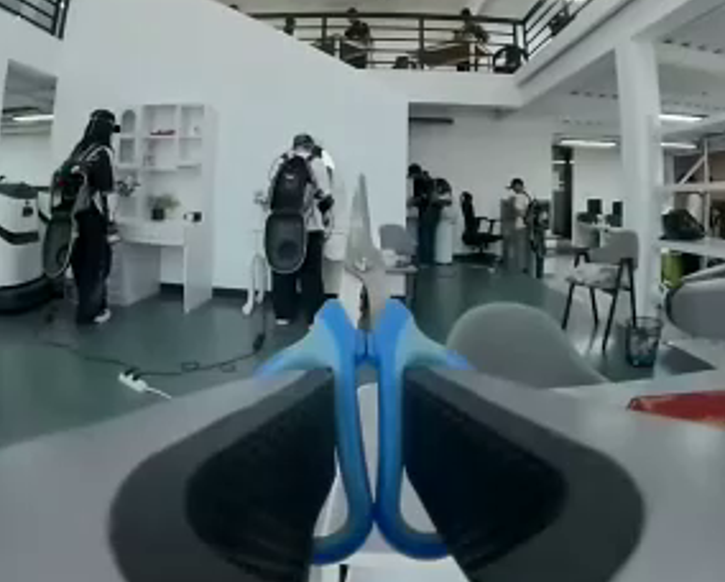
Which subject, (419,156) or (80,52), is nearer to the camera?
(80,52)

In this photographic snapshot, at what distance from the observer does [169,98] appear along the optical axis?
312.0cm

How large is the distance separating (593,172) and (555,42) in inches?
103.32

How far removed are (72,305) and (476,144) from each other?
16.979 ft

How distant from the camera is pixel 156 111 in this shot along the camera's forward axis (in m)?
3.088

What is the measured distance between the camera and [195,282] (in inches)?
127.16

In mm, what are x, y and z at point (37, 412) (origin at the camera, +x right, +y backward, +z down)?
(-1485, -1535, 649)

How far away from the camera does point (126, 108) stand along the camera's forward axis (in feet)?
10.006

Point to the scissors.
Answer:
[366, 414]

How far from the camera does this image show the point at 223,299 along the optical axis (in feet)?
11.605

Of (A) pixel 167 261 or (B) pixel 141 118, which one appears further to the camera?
(A) pixel 167 261

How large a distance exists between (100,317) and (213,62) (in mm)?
2460

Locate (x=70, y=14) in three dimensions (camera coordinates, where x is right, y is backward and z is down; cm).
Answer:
(-325.5, -286.6, -277.7)

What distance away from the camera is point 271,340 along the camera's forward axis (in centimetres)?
273.4

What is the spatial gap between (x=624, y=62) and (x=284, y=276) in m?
3.265

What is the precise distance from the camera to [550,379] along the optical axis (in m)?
0.829

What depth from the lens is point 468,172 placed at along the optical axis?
17.060ft

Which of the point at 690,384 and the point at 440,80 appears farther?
the point at 440,80
